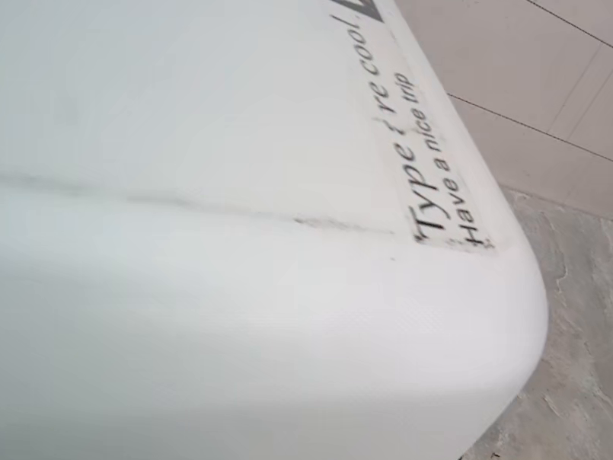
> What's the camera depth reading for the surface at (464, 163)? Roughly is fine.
around 18 centimetres
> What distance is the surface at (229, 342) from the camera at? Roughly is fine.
around 11 centimetres
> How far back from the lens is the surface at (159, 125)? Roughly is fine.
around 13 centimetres
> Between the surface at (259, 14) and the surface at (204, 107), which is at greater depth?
the surface at (259, 14)
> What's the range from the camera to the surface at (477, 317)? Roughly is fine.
around 14 centimetres
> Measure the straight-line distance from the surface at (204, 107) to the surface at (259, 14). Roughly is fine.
around 6 centimetres
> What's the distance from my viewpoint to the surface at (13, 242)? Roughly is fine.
around 10 centimetres
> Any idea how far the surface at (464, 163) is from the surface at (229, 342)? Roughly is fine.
around 11 centimetres
